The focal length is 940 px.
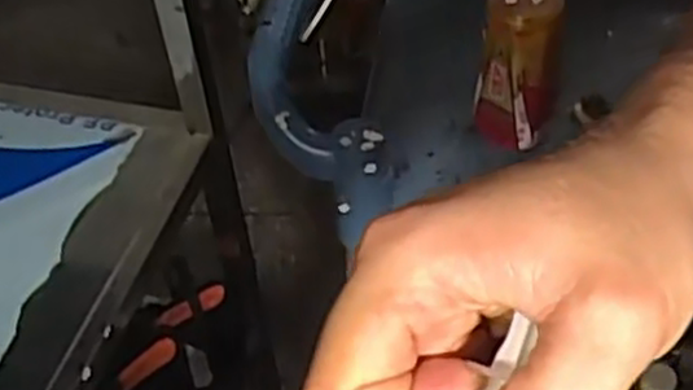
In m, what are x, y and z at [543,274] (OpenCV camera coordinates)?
(0.048, 0.019, 0.227)

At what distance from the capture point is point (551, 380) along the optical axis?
0.701ft

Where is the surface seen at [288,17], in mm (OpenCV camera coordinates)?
(-47, -146, 798)

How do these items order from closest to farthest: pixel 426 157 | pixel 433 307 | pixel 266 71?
pixel 433 307
pixel 266 71
pixel 426 157

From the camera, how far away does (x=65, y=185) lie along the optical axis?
90.2cm

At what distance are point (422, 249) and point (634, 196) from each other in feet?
0.190

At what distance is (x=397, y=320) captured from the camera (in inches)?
9.15

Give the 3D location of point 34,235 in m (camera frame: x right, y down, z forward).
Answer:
(-0.277, 0.037, 0.866)

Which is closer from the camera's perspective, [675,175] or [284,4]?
[675,175]

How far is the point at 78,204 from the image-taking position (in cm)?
88.8

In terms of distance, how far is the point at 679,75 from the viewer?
29.7 centimetres

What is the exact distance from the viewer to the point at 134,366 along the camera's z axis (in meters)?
1.033

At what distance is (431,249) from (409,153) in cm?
60.0

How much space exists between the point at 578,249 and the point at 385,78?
2.107 feet

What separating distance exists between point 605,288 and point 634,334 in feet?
0.042

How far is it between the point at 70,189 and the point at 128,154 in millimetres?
63

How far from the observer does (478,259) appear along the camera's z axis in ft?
0.769

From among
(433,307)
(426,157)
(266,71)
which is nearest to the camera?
(433,307)

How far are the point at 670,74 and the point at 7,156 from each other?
0.764 meters

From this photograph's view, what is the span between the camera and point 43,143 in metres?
0.941

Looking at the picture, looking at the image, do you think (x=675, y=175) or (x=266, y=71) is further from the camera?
(x=266, y=71)

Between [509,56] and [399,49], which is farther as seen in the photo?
[399,49]

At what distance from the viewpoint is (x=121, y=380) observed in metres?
1.028
